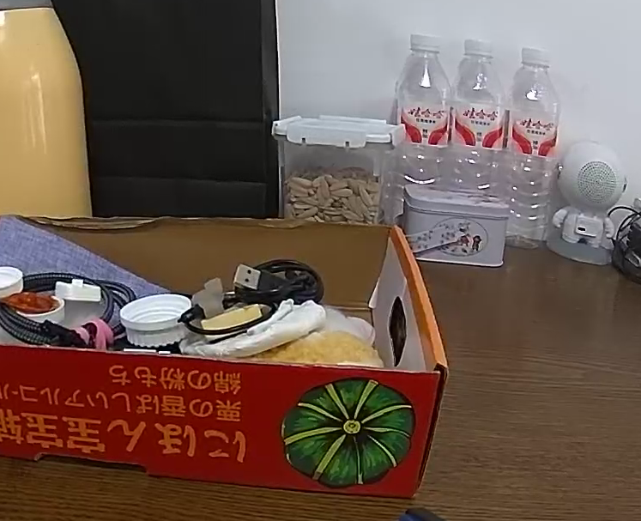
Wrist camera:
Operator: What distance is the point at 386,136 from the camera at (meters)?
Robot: around 0.603 meters
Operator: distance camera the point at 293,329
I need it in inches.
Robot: around 12.5 inches
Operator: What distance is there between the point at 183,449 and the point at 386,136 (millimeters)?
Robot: around 402 millimeters
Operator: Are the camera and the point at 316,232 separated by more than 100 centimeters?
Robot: no
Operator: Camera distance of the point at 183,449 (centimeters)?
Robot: around 28.4 centimeters
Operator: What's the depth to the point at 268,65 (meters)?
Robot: around 0.629 meters
